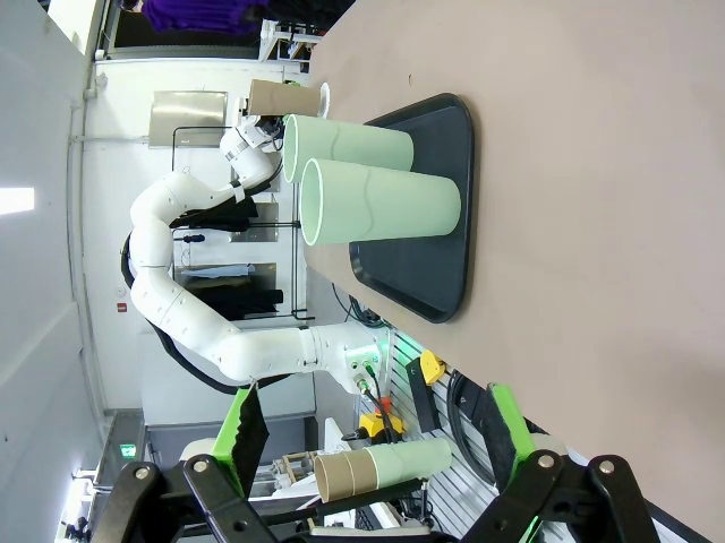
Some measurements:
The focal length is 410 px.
Operator: What's the depth of the spot at (x=73, y=467) in this frame?
Robot: 2.79 m
Operator: What's the extra depth of the spot at (x=333, y=393) beyond the spot at (x=36, y=307)?
Robot: 1.69 m
Operator: distance from camera to the spot at (x=230, y=498)?
Robot: 0.09 m
Operator: Please report the distance between the lens and the spot at (x=352, y=72).
Robot: 0.72 m
Operator: What's the camera's distance to the spot at (x=124, y=103)?
Robot: 3.41 m
Operator: Say how far the spot at (x=36, y=307) is from the spot at (x=73, y=467).
Robot: 1.53 m
Operator: Find the distance between the spot at (x=203, y=55) and the camera.
Robot: 3.71 m
